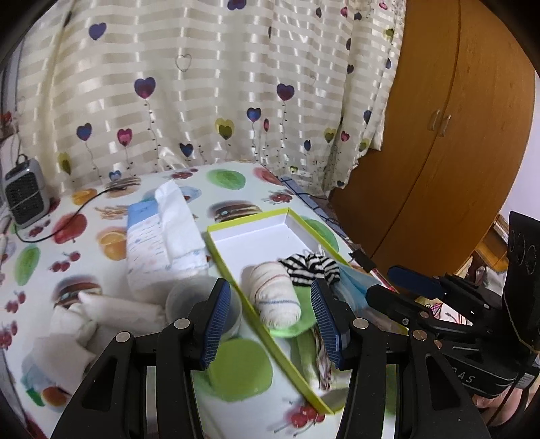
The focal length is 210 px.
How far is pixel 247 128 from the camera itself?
0.594m

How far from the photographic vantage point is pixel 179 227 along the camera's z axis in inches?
7.98

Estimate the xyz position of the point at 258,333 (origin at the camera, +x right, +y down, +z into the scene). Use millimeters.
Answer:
(-13, 115, 211)

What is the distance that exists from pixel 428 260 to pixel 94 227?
1.140m

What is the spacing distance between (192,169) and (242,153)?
23.6 cm

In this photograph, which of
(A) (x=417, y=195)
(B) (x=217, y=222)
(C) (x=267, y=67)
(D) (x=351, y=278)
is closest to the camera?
(D) (x=351, y=278)

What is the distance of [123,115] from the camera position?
0.384 m

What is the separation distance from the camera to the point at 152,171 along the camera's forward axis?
53.5cm

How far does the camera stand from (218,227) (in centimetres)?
29.6

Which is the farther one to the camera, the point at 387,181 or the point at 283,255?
the point at 387,181

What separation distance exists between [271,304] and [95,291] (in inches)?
9.19

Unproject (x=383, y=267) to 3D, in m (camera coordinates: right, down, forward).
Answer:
(0.599, 0.202, 0.964)

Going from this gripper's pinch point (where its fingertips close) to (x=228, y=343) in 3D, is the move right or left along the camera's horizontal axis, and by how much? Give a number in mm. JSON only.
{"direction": "left", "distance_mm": 32}

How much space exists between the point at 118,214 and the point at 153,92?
363 mm

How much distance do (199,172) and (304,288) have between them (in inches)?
14.81

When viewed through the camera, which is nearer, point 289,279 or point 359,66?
point 289,279

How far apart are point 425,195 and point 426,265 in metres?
0.324

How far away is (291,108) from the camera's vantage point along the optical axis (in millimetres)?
659

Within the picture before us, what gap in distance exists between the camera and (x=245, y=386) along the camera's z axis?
122 millimetres

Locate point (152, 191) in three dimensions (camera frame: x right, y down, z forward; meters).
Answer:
(-0.245, -0.080, 0.383)

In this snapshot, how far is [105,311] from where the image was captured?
0.493ft

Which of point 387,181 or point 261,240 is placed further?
point 387,181

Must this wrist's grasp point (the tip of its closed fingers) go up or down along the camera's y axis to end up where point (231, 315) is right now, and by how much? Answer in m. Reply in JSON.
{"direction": "down", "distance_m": 0.040}

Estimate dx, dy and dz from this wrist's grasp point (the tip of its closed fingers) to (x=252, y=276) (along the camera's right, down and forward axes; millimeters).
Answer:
(-18, 18, 99)

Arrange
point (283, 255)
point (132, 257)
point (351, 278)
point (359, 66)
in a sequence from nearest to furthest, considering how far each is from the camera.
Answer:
point (132, 257), point (351, 278), point (283, 255), point (359, 66)

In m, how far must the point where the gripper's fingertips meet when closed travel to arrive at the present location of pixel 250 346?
0.063

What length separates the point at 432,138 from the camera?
0.595 meters
